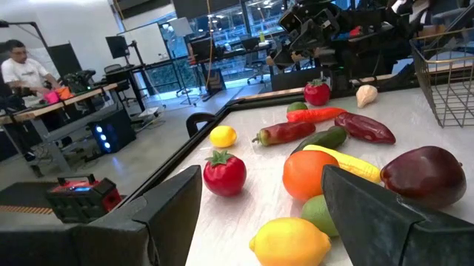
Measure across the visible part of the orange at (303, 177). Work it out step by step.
True size ≈ 6.8 cm
Endpoints: (292, 196), (319, 151)
Size in pixels = sqrt((319 - 292)^2 + (196 - 151)^2) = 52 px
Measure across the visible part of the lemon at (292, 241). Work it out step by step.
True size ≈ 7.9 cm
Endpoints: (250, 241), (329, 241)
Size in pixels = 329 - 250 = 79 px
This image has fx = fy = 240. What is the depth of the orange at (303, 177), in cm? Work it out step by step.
Depth = focal length * true size / size in pixels = 240 * 6.8 / 52 = 31.4 cm
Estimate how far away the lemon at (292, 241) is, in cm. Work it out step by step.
Depth = focal length * true size / size in pixels = 240 * 7.9 / 79 = 24.0 cm
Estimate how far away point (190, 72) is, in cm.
508.6
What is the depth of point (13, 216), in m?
2.277
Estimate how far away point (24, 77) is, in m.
2.866
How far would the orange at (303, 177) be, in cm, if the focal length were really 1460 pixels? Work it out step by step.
Depth = focal length * true size / size in pixels = 1460 * 6.8 / 52 = 190.9 cm
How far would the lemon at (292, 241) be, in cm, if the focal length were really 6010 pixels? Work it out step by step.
Depth = focal length * true size / size in pixels = 6010 * 7.9 / 79 = 601.0 cm
